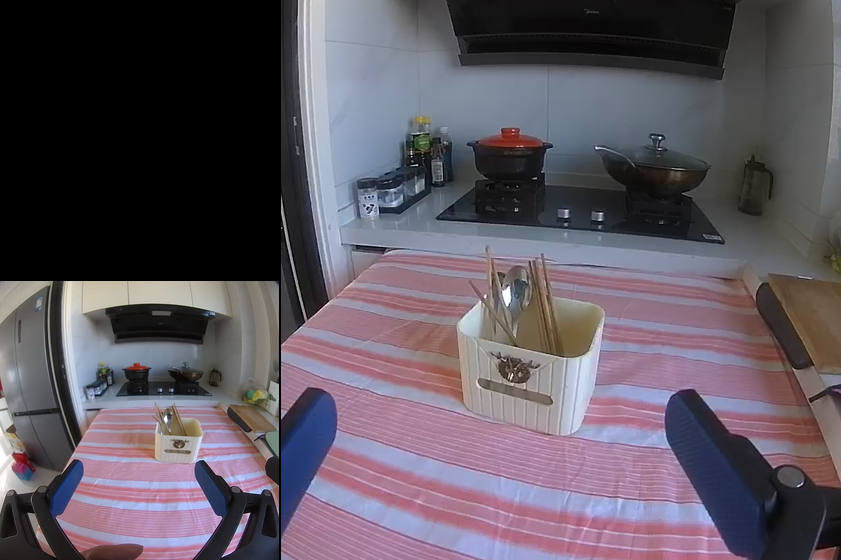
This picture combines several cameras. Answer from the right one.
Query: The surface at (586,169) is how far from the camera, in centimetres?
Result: 142.0 centimetres
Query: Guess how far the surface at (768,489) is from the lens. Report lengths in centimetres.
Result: 7.7 centimetres
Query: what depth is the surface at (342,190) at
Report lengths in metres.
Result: 0.944 metres
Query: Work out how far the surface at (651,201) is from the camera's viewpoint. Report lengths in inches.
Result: 43.2 inches
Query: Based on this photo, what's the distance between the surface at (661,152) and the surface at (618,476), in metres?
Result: 0.900 metres
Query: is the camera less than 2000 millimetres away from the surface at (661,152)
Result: yes
